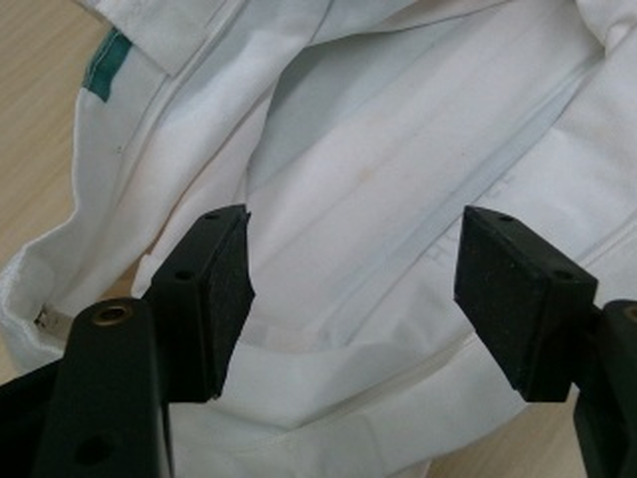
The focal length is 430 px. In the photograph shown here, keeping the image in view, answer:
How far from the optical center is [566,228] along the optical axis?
0.166 m

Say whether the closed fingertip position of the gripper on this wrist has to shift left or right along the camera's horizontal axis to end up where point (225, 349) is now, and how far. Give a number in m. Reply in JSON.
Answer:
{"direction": "left", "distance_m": 0.031}

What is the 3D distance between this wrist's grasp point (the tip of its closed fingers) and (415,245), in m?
0.077

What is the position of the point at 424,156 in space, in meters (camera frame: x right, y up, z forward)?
(0.052, 0.040, 0.208)

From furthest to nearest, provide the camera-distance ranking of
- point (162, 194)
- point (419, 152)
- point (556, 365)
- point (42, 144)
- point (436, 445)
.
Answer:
1. point (42, 144)
2. point (419, 152)
3. point (162, 194)
4. point (436, 445)
5. point (556, 365)

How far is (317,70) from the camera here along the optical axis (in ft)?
0.799

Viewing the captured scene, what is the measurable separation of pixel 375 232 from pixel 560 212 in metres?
0.076

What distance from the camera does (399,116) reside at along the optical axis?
22.0 cm

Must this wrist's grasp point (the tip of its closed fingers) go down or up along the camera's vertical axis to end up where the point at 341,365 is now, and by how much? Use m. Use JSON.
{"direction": "down", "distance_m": 0.041}

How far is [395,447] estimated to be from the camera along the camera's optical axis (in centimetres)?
13.0

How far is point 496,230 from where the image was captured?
0.305 ft

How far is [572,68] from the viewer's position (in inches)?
8.08

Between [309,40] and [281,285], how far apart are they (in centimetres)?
11.9

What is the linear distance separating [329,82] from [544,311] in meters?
0.195

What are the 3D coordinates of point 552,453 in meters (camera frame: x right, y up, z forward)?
(0.084, -0.077, 0.152)

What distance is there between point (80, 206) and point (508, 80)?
0.652 feet

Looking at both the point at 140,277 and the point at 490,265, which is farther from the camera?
the point at 140,277

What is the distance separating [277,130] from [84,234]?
0.126 m

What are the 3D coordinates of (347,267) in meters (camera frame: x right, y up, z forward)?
(0.013, -0.013, 0.195)

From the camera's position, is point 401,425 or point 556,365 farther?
point 401,425

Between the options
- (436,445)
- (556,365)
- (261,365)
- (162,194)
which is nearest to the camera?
(556,365)

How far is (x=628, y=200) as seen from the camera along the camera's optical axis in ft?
0.537

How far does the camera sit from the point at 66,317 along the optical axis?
14.5 cm

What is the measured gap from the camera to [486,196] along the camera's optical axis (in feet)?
0.568

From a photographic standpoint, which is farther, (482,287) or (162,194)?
(162,194)

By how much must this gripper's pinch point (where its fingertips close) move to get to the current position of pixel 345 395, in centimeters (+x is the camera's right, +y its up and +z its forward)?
(-0.3, -4.9, 3.0)

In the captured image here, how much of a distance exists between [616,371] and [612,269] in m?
0.103
